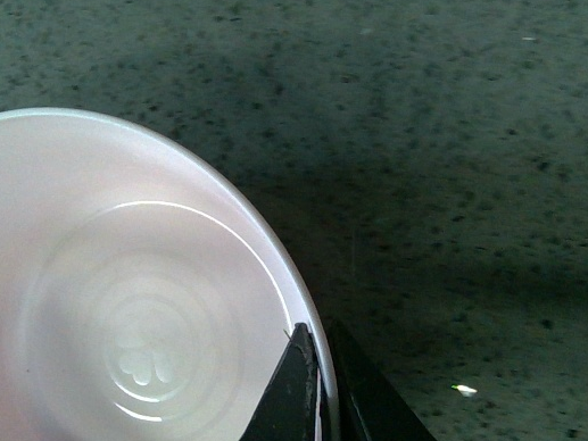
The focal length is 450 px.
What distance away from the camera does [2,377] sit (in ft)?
0.420

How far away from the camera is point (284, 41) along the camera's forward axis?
0.135 metres

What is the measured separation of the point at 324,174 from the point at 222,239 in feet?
0.111

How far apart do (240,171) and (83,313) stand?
62 mm

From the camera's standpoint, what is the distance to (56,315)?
0.131 m

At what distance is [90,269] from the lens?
0.426 feet

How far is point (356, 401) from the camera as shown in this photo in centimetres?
7.3

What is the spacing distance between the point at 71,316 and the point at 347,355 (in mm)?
89

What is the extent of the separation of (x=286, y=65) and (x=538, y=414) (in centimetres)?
11.6

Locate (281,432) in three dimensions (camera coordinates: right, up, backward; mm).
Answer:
(-2, -31, -66)

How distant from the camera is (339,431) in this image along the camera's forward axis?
7.9 centimetres

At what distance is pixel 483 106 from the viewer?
0.404 ft

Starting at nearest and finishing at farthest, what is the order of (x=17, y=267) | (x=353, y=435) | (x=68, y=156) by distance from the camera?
(x=353, y=435) → (x=68, y=156) → (x=17, y=267)

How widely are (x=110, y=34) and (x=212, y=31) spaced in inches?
1.36

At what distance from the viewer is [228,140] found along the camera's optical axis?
135 millimetres

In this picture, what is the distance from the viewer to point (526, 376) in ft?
0.376

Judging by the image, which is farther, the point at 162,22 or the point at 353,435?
the point at 162,22

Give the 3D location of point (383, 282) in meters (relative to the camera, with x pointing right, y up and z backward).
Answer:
(0.024, -0.017, -0.123)

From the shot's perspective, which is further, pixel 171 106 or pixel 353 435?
pixel 171 106

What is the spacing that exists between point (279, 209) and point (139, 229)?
0.040 metres

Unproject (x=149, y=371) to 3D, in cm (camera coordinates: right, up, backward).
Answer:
(-4.1, -4.3, -12.6)

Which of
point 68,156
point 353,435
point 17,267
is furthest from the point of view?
point 17,267

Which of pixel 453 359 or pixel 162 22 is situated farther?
pixel 162 22
